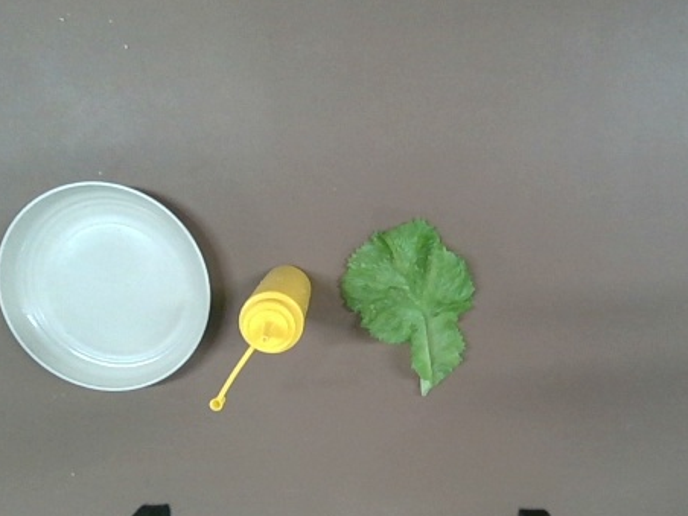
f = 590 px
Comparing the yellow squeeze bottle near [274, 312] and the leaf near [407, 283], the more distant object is the leaf.
